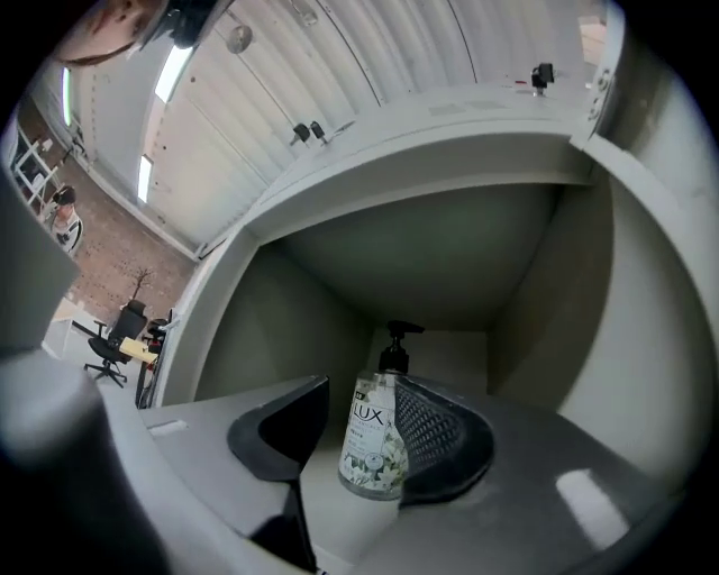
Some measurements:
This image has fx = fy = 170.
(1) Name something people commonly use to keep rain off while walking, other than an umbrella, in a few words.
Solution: A hooded raincoat
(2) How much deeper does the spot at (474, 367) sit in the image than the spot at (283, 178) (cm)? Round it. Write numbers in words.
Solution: Fourteen centimetres.
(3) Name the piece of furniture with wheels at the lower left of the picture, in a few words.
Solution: A black office chair
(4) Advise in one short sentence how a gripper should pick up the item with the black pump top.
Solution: Grip it firmly around the body and keep it upright, without pressing the pump.
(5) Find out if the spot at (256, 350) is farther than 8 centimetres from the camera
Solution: Yes.
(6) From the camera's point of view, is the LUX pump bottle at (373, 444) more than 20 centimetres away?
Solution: No.
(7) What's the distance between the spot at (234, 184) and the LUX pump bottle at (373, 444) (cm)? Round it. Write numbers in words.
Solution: Two hundred thirty-seven centimetres.
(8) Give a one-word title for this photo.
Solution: Grasping
